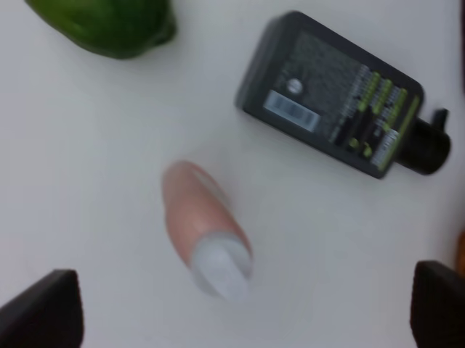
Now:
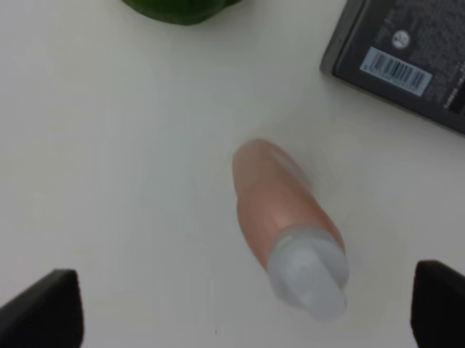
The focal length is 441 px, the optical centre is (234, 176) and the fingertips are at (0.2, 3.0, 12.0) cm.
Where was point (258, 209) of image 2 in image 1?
[181, 217]
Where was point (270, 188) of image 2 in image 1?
[192, 200]
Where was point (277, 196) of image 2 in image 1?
[197, 207]
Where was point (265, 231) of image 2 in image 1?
[187, 236]
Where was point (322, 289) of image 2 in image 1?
[231, 279]
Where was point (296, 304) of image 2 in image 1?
[214, 293]
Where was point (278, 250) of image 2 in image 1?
[197, 250]
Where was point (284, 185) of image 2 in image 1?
[203, 199]
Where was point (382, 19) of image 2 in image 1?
[279, 69]
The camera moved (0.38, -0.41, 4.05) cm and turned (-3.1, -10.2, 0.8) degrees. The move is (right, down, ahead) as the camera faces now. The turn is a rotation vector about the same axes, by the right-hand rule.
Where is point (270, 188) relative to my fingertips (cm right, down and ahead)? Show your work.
Match in image 1: (192, 200)
Lens distortion: small, but there's too little parallax to triangulate reliably
Estimated depth ≈ 18.4 cm
Right of the camera = (x - centre x) × depth / focal length = (270 - 234) × 18.4 / 441 = 1.5 cm
Down from the camera = (y - centre y) × depth / focal length = (188 - 176) × 18.4 / 441 = 0.5 cm
From the fingertips = (right, down, depth) - fingertips = (1.5, 0.5, 18.4) - (0.2, 3.0, 12.0) = (1.3, -2.5, 6.4) cm
Between the fingers? no
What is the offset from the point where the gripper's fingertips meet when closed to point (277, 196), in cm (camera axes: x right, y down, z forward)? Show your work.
Match in image 1: (197, 207)
Lens distortion: small, but there's too little parallax to triangulate reliably
Estimated depth ≈ 17.9 cm
Right of the camera = (x - centre x) × depth / focal length = (277 - 234) × 17.9 / 441 = 1.7 cm
Down from the camera = (y - centre y) × depth / focal length = (196 - 176) × 17.9 / 441 = 0.8 cm
From the fingertips = (right, down, depth) - fingertips = (1.7, 0.8, 17.9) - (0.2, 3.0, 12.0) = (1.5, -2.2, 5.9) cm
Between the fingers? no
